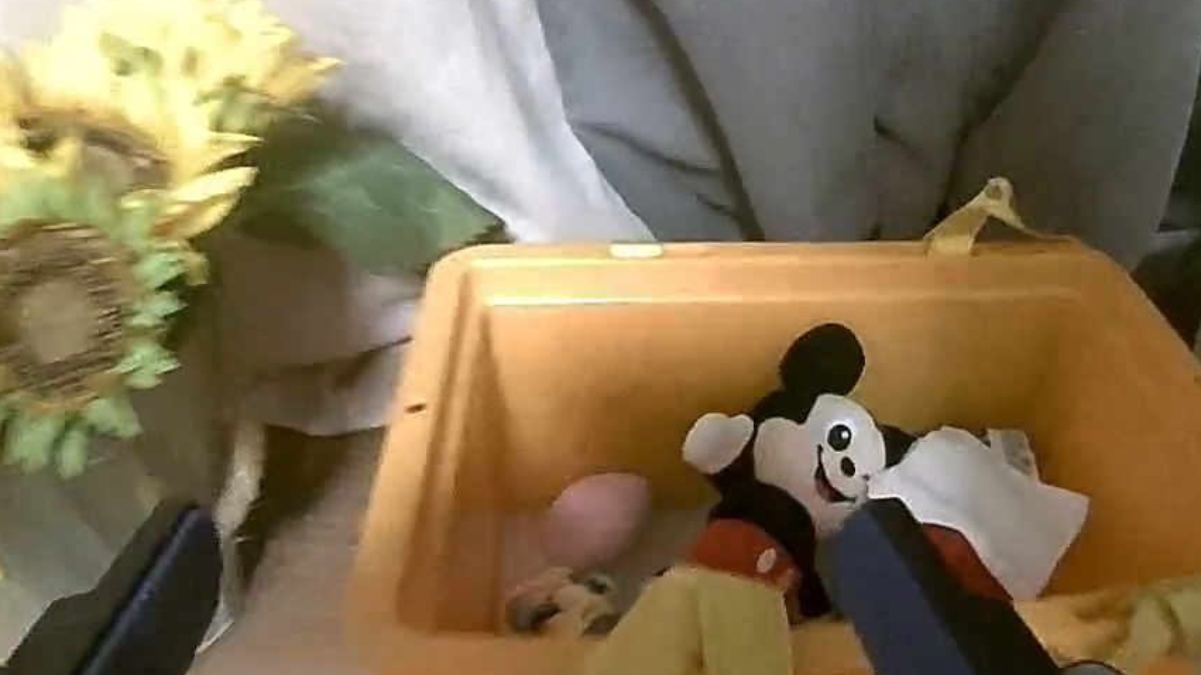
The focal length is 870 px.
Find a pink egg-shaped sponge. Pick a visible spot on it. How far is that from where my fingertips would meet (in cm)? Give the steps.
Where the fingertips would meet: at (528, 498), depth: about 13.1 cm
Pink egg-shaped sponge: at (590, 526), depth: about 36.3 cm
Forward = object depth - fingertip depth = 36.3 - 13.1 = 23.2 cm
Right of the fingertips: about 2.6 cm
Down from the fingertips: about 7.5 cm
Distance = sqrt(forward^2 + right^2 + down^2) = sqrt(23.2^2 + 2.6^2 + 7.5^2) = 24.5 cm
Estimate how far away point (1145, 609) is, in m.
0.165
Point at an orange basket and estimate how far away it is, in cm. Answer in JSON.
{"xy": [551, 367], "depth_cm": 34.8}
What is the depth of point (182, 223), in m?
0.217
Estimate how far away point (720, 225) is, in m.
0.443
